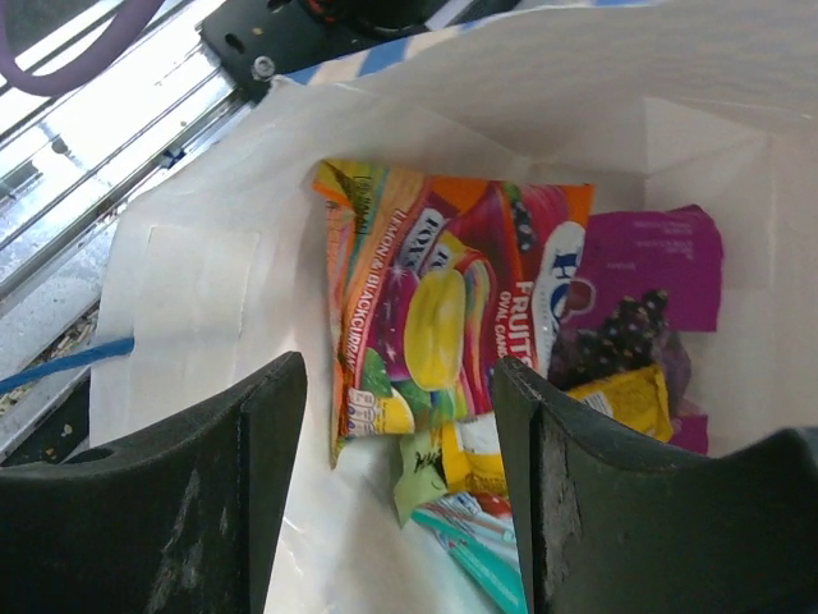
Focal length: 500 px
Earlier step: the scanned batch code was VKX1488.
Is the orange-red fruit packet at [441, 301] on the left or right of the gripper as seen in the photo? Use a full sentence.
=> Aligning the TCP with the orange-red fruit packet at [441, 301] requires a shift to the right.
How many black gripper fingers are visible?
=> Two
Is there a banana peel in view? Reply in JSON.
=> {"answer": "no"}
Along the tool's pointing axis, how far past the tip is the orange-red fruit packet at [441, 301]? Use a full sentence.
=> Ignoring sideways offset, the orange-red fruit packet at [441, 301] is ahead of the fingertips along the tool axis by 2.2 inches.
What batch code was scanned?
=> The scanned batch code was VKX1488.
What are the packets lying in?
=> A white bag or liner
